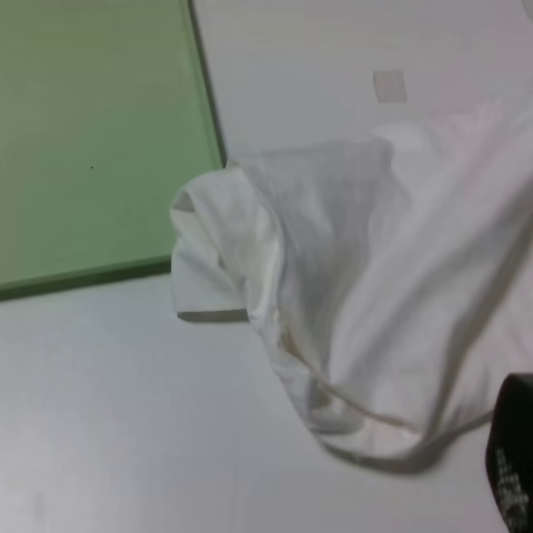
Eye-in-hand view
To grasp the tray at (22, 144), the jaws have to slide left.
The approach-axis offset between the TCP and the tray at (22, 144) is 25.3 cm.
